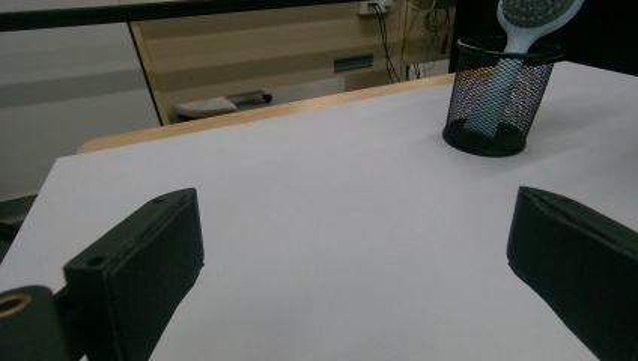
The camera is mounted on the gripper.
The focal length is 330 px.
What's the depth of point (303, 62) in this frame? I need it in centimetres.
146.8 cm
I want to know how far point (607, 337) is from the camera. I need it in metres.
0.067 m
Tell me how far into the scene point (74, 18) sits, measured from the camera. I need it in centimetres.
82.5 cm
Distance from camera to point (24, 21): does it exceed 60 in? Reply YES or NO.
NO
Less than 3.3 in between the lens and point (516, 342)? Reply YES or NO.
NO
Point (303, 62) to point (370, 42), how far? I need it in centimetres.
34.5 cm
